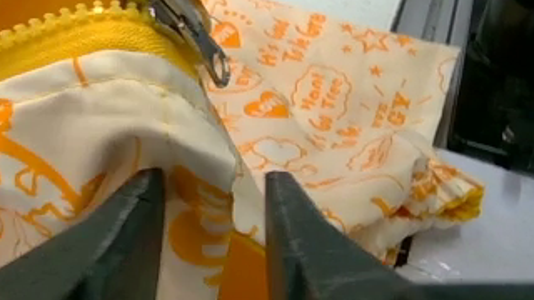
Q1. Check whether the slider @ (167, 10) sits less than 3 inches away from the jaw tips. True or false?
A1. true

